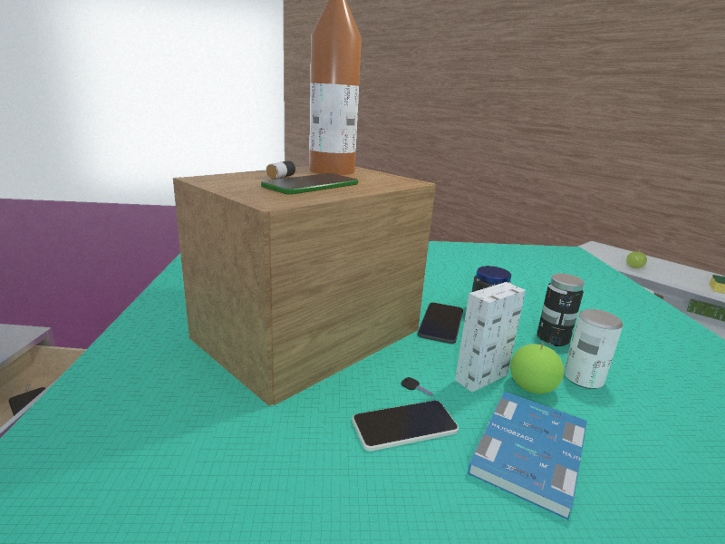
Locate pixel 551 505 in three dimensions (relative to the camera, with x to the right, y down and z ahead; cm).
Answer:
(22.1, 27.3, 51.6)

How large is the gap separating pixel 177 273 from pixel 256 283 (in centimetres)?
58.7

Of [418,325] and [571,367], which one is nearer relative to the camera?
[571,367]

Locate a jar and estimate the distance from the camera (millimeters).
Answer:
(560, 309), 839 millimeters

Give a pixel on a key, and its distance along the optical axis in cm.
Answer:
(414, 385), 72.2 cm

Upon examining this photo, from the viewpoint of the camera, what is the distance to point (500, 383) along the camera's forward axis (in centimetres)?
74.8

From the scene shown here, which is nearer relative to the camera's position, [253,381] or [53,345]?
[253,381]

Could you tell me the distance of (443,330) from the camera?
2.916 feet

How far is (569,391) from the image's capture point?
0.74 metres

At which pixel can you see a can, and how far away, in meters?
[592, 348], 0.718 meters

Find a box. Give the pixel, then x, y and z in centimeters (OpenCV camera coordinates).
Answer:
[488,335], at (19.7, 9.8, 68.9)

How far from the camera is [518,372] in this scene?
70.7 centimetres

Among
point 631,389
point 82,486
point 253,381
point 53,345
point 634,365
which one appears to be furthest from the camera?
point 53,345

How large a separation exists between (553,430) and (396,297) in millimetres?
329

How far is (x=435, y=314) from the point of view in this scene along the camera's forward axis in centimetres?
95.4

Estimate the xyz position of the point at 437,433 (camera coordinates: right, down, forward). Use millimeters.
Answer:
(104, 225, 616)

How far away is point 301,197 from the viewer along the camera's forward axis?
0.64 metres

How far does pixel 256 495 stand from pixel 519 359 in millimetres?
441

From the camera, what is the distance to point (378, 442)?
592 mm

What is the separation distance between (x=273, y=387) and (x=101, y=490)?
0.772ft

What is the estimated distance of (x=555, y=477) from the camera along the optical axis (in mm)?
543
